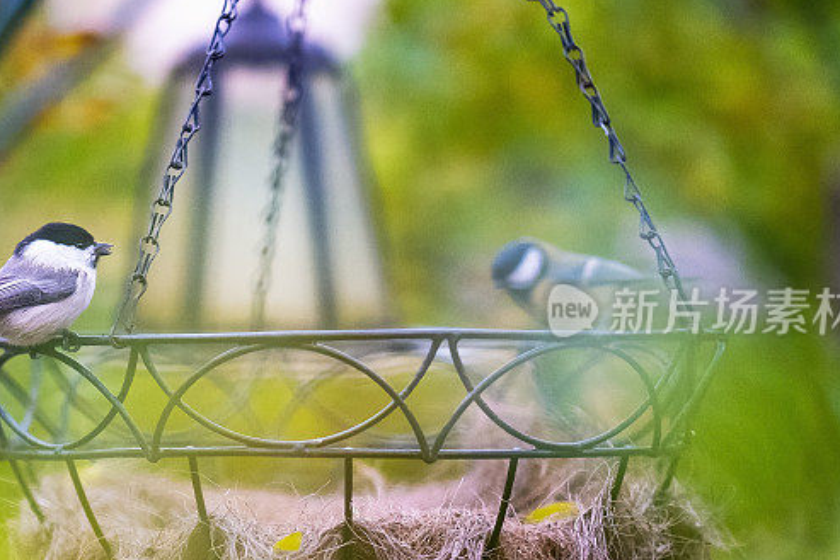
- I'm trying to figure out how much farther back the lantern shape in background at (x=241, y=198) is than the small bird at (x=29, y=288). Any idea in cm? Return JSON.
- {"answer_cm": 45}
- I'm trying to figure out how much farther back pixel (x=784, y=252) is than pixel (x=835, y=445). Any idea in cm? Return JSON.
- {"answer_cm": 42}
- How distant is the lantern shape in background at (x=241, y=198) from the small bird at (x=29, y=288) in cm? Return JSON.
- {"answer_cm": 47}
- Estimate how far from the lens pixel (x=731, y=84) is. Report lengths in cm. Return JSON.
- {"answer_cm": 141}
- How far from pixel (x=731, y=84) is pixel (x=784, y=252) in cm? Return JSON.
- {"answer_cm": 23}
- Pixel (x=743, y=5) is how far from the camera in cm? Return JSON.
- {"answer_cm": 140}
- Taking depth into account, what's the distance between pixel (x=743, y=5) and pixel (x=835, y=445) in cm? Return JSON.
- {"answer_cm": 47}
